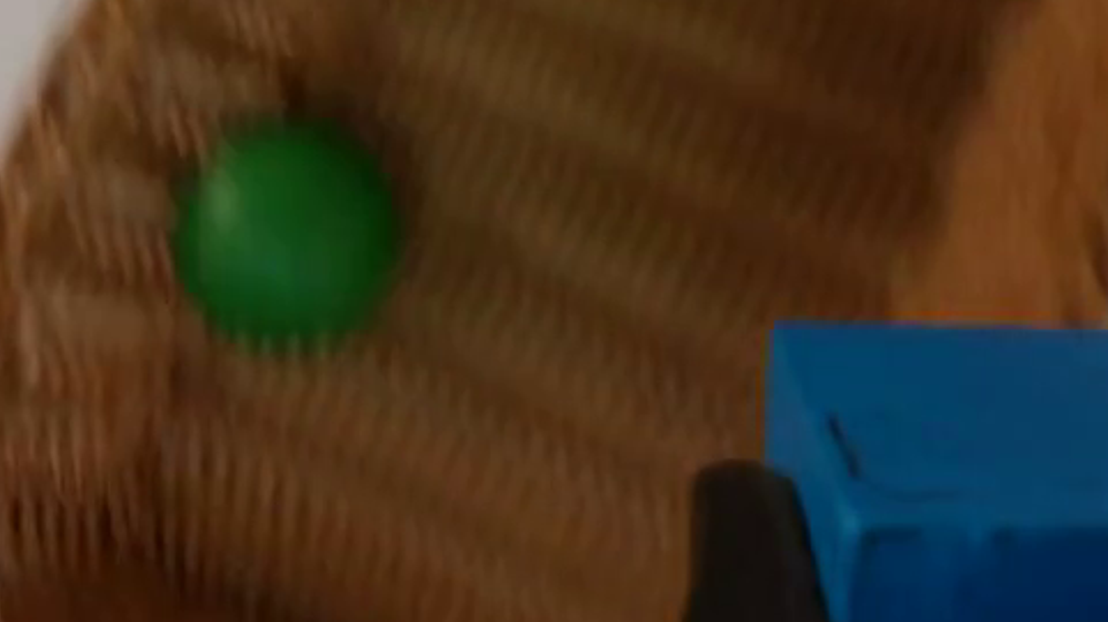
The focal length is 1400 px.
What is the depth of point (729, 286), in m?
0.29
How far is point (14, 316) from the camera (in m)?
0.26
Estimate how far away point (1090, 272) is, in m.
0.23
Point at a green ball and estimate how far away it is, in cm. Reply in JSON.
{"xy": [289, 231], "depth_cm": 26.1}
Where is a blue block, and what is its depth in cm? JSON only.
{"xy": [1037, 503], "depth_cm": 10.2}
